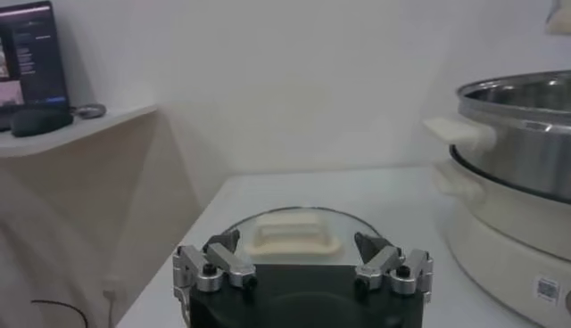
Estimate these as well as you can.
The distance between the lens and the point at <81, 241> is 0.945 m.
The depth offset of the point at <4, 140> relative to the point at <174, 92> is -0.231 m.
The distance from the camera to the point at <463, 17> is 0.570 m.
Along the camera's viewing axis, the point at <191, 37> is 0.665 m out.
